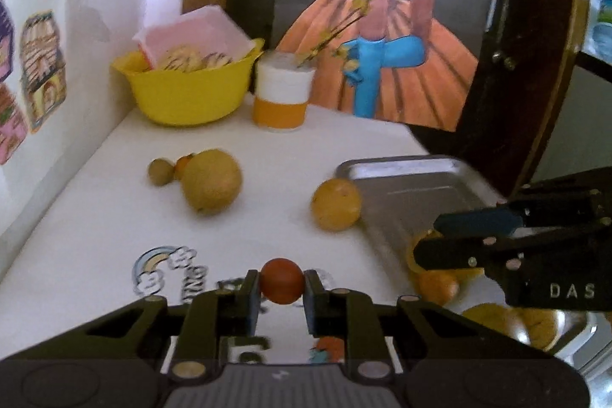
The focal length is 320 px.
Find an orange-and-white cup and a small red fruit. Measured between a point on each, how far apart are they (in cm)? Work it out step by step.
Orange-and-white cup: at (281, 94), depth: about 41.6 cm
Small red fruit: at (281, 281), depth: about 14.4 cm
Gap across the image: about 18.5 cm
Depth gap = 41.6 - 14.4 = 27.2 cm
Straight-line distance = sqrt(gap across the image^2 + depth gap^2) = sqrt(18.5^2 + 27.2^2) = 32.9 cm
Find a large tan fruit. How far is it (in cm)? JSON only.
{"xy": [213, 181], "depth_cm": 25.8}
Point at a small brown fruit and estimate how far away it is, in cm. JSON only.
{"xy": [160, 171], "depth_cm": 30.2}
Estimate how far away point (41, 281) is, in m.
0.19
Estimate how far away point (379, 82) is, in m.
0.77
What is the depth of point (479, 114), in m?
0.83
